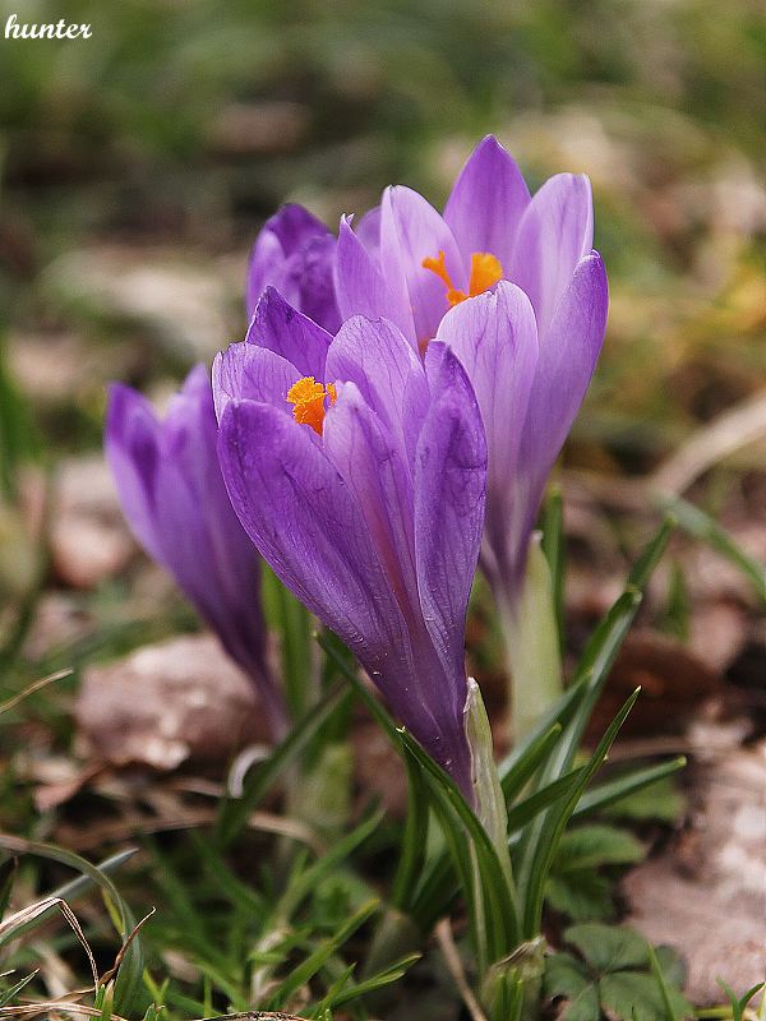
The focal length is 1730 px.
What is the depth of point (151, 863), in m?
0.241
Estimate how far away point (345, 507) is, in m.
0.183
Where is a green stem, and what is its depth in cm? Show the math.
Position in the image: (531, 642)
Endpoints: (516, 742), (536, 532)
Apparent size = sqrt((536 - 516)^2 + (742 - 532)^2) = 211 px
Real size ≈ 2.7 cm
Depth = focal length * real size / apparent size = 1730 * 2.7 / 211 = 22.1 cm
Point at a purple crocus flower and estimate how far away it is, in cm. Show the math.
Position in the image: (363, 497)
Endpoints: (271, 290), (466, 791)
Apparent size = sqrt((466 - 271)^2 + (791 - 290)^2) = 538 px
Real size ≈ 5.8 cm
Depth = focal length * real size / apparent size = 1730 * 5.8 / 538 = 18.7 cm
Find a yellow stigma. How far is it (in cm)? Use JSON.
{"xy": [476, 280], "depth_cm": 20.3}
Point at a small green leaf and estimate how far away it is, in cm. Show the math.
Position in the image: (273, 767)
Endpoints: (218, 836), (341, 685)
Apparent size = sqrt((341 - 218)^2 + (836 - 685)^2) = 195 px
Real size ≈ 2.6 cm
Depth = focal length * real size / apparent size = 1730 * 2.6 / 195 = 23.1 cm
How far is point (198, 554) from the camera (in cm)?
23.1
